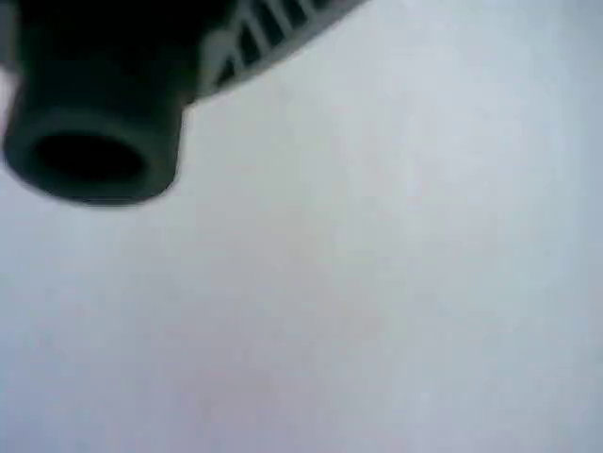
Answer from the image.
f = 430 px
How far is the point at (557, 223) from the point at (461, 412)? I need it in mm. Answer in a sentence.

A straight line from the point at (557, 223) to the point at (461, 412) would be 105 millimeters long.

From the camera, how far is the point at (533, 266)? I need it in mm. Answer in a sentence.

Seen from the camera, the point at (533, 266) lies at a depth of 204 millimeters.

How far does the camera sit from the point at (557, 223)? I need it in mm. Answer in a sentence.

Judging by eye, the point at (557, 223) is 199 millimeters from the camera.

How long would a straight line from the point at (553, 216) to the point at (595, 25) be? I need it in mm. Answer in a sentence.

A straight line from the point at (553, 216) to the point at (595, 25) would be 86 millimeters long.

How far away from the viewer does the point at (461, 412) sit? I need it in mm. Use a full sentence.

The camera's distance to the point at (461, 412) comes out to 218 millimeters.

